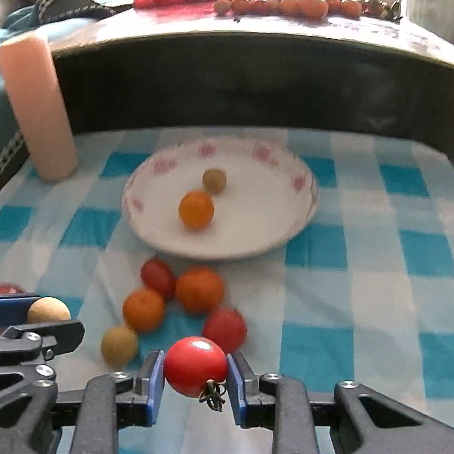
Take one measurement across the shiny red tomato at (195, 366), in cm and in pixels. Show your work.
Physical span ≈ 2.1 cm
Endpoints: (179, 339), (206, 384)
Apparent span = sqrt((206 - 179)^2 + (384 - 339)^2) = 52 px
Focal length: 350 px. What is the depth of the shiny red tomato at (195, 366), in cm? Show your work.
Depth = focal length * physical span / apparent span = 350 * 2.1 / 52 = 14.1 cm
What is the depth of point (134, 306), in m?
0.26
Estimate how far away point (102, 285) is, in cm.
30.1
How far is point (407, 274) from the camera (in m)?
0.27
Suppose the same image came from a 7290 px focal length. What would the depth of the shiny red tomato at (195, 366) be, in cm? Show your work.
Depth = focal length * physical span / apparent span = 7290 * 2.1 / 52 = 294.4 cm
